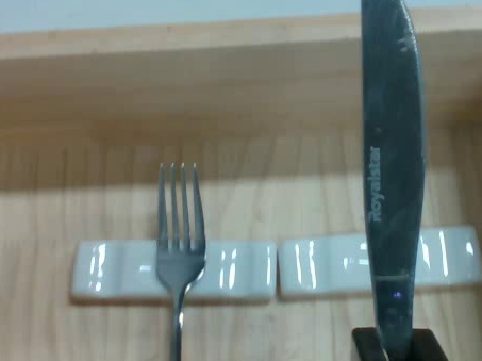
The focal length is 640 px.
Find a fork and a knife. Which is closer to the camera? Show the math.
Fork: pixel (181, 258), depth ≈ 36.2 cm
Knife: pixel (391, 59), depth ≈ 15.9 cm
Depths: 15.9 < 36.2
Answer: knife
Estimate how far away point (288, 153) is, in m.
0.399
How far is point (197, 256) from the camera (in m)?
0.363
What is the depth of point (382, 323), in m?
0.173
